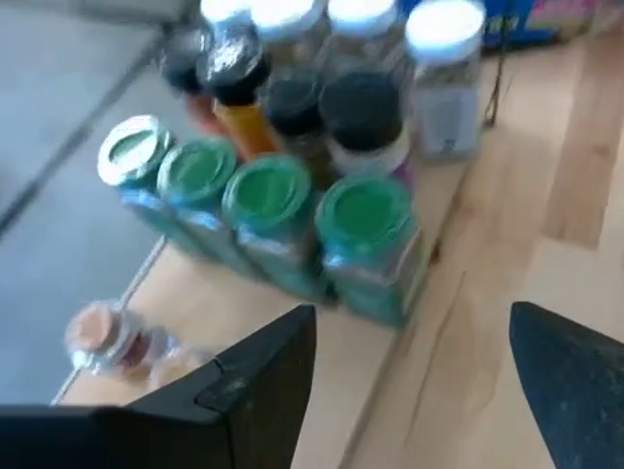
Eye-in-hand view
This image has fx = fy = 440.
Suppose two copies of the green-lidded spice jar seen at (199, 166) slid sideways at the same speed in opposite directions. Which way, left or right, is the one that exits the photo first going?
a. left
b. right
-> a
I want a half-size crop that includes the green-labelled jar seen at (139, 141). Which half do I discard, right or left?
a. left
b. right
-> b
